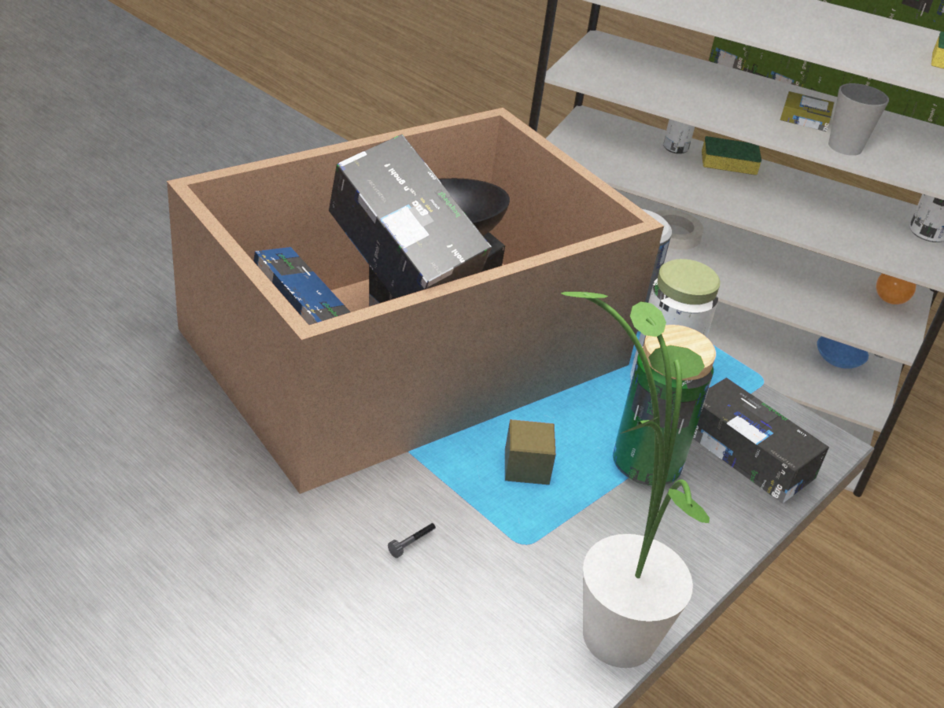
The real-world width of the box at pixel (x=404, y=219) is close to 97 mm.
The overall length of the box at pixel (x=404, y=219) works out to 137 mm.
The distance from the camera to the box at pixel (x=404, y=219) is 921 mm.
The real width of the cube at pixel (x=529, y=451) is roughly 45 mm.
